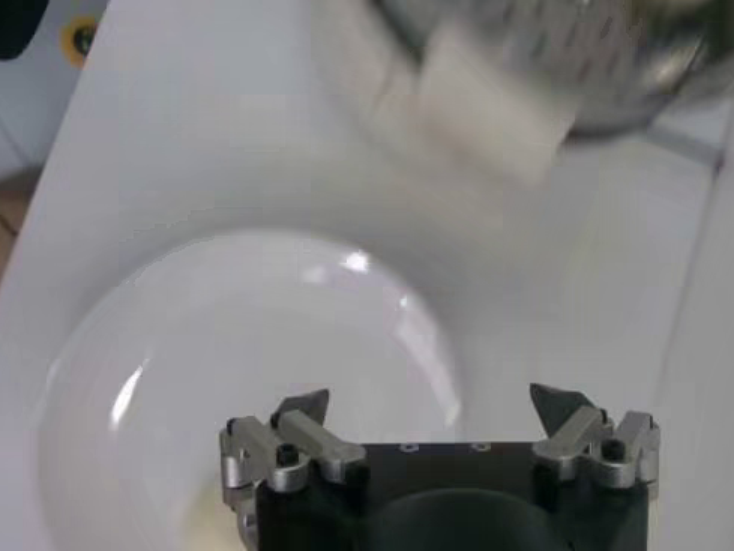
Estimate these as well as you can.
the depth at the point at (8, 155)? Roughly is fine. Tell me briefly.
That's 841 millimetres.
Camera-wise, the point at (433, 188) or the point at (237, 249), which is closer? Tell me briefly.
The point at (237, 249) is closer.
Find the difference in distance from the camera, the point at (730, 200) versus the point at (290, 320). Roughly is fine. Tell me briefly.
About 91 millimetres further away.
What's the distance to the point at (11, 338) from the camera position? Roughly is fine. Tell me briefly.
About 367 millimetres from the camera.
So how far is the point at (529, 50) from the point at (290, 320)? Roughly is fine. Tell me briefly.
Roughly 261 millimetres.
